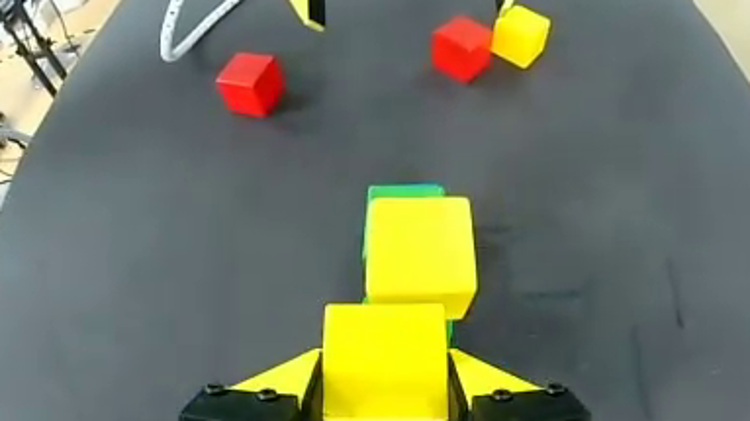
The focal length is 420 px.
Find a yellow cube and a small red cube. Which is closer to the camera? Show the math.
Yellow cube: at (420, 239), depth ≈ 11.5 cm
Small red cube: at (251, 81), depth ≈ 23.6 cm
Depths: 11.5 < 23.6
Answer: yellow cube
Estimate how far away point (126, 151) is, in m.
0.250
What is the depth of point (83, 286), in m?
0.199
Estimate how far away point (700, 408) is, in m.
0.157
